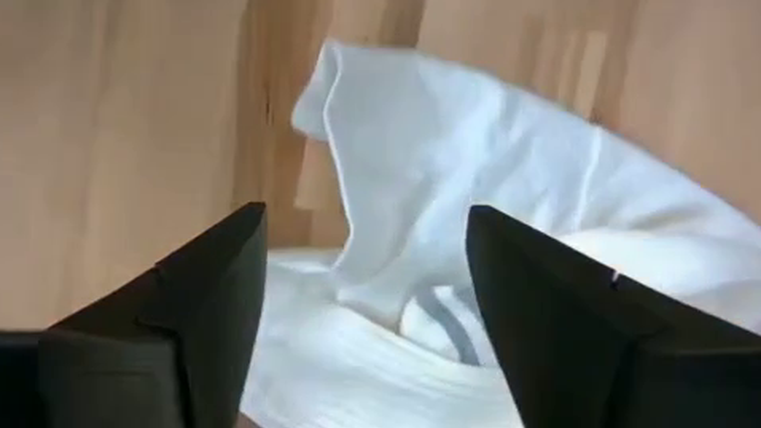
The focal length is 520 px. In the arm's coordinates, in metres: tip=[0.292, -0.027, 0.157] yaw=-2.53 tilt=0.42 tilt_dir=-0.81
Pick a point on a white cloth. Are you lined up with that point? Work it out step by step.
White cloth: at (478, 177)
Spot straight below the gripper: (363, 207)
Offset right in the picture ≈ 0.056 m
Offset up in the picture ≈ 0.015 m
Picture right, in the arm's axes = (cos(yaw), sin(yaw)) = (cos(-2.53), sin(-2.53)) = (-0.819, -0.574)
Picture up, in the arm's axes = (-sin(yaw), cos(yaw)) = (0.574, -0.819)
Move = offset right × picture right + offset up × picture up = 0.056 × (-0.819, -0.574) + 0.015 × (0.574, -0.819) = (-0.037, -0.044) m
New position = tip + move = (0.292, -0.027) + (-0.037, -0.044) = (0.255, -0.071) m
Distance to move = √((-0.037)² + (-0.044)²) = 0.057 m
Lined up (within 0.02 m)? 0.057 ≥ 0.02, so no
